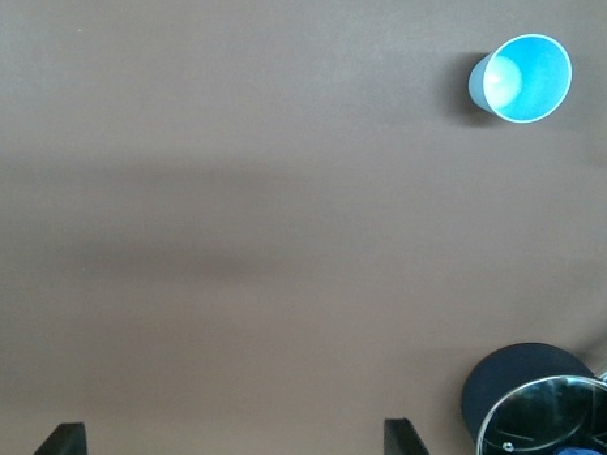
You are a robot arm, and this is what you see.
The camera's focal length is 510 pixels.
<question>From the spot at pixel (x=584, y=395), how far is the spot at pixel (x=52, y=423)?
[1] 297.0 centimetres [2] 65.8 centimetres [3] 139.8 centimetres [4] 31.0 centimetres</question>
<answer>2</answer>
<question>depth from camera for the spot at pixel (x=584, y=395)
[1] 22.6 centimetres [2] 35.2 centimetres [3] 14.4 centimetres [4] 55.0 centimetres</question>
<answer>4</answer>
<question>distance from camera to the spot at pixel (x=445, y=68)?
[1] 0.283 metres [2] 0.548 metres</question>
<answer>2</answer>
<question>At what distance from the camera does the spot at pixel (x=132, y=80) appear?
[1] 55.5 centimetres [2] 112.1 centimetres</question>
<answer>1</answer>
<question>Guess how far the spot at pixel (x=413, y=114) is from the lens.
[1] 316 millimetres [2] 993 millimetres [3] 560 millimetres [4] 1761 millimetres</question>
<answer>3</answer>
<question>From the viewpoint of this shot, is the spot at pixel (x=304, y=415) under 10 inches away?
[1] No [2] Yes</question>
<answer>1</answer>
